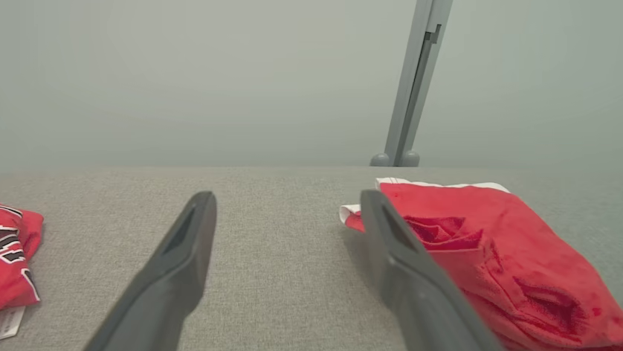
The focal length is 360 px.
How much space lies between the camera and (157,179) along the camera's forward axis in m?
0.413

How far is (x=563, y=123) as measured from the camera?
81.7cm

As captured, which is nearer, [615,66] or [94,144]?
[94,144]

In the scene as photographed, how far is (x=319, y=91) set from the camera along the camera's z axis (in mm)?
701

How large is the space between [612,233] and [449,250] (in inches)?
11.00

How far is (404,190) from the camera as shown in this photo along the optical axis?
0.324 meters

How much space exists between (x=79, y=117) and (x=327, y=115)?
0.469 meters

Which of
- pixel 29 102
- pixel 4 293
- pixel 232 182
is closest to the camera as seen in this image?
pixel 4 293

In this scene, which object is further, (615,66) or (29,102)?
(615,66)

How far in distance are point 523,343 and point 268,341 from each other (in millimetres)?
158

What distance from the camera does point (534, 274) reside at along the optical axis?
220 millimetres

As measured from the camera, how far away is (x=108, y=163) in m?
0.712

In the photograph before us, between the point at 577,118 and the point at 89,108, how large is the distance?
3.316ft

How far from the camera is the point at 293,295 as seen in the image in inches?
10.52

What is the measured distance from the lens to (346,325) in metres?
0.249

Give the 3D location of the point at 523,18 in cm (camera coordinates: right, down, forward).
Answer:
(39.6, -29.4, 68.5)

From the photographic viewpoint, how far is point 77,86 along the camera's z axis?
628 millimetres

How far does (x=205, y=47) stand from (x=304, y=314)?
0.526 metres

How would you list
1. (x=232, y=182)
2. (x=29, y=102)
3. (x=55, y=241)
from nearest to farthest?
(x=55, y=241) → (x=232, y=182) → (x=29, y=102)

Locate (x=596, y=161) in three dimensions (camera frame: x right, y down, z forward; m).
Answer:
(0.678, -0.033, 0.873)

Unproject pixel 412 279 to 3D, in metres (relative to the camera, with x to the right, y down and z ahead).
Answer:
(0.020, 0.021, 0.074)

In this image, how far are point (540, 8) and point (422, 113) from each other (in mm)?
279

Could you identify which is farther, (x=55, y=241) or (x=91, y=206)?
(x=91, y=206)
